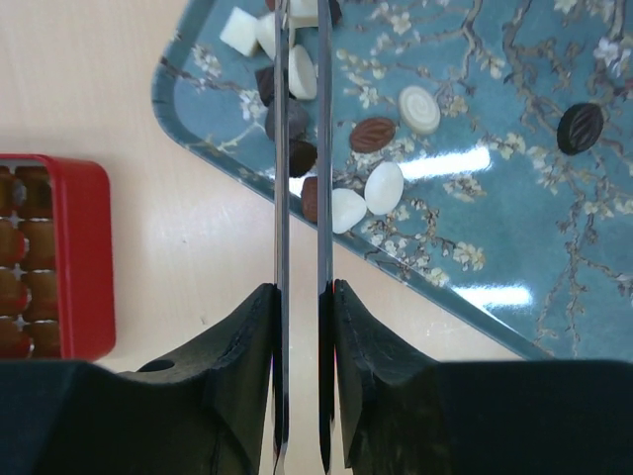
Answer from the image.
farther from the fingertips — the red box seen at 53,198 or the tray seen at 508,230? the red box
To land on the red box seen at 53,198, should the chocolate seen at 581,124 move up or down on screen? down
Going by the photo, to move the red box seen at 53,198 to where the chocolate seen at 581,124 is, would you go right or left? right
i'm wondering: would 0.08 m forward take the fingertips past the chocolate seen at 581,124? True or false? false
